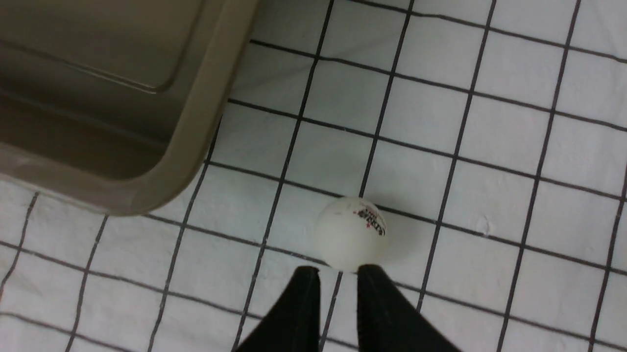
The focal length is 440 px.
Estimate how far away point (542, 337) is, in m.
0.26
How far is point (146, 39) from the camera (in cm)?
29.0
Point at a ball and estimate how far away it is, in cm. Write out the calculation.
Location: (351, 228)
Endpoints: (316, 247), (384, 220)
Size in the image = sqrt((384 - 316)^2 + (247 - 220)^2) = 73 px
True size: about 4.0 cm
Depth = focal length * true size / size in the image = 440 * 4.0 / 73 = 24.1 cm
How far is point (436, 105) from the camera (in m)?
0.28
